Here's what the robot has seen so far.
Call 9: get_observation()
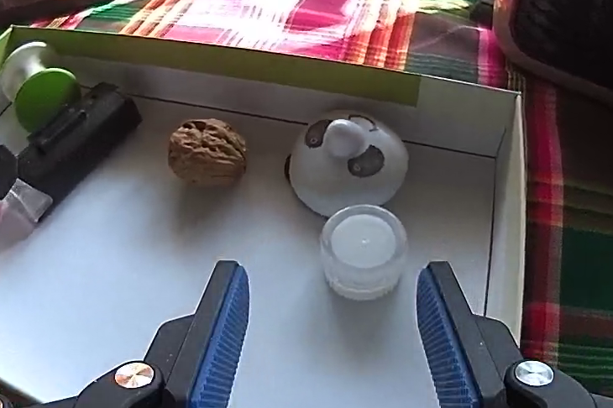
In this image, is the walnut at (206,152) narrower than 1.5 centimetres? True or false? false
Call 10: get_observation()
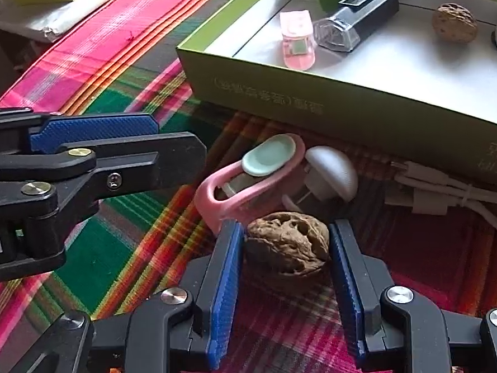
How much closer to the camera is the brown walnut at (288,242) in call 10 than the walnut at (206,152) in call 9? 7.3 centimetres
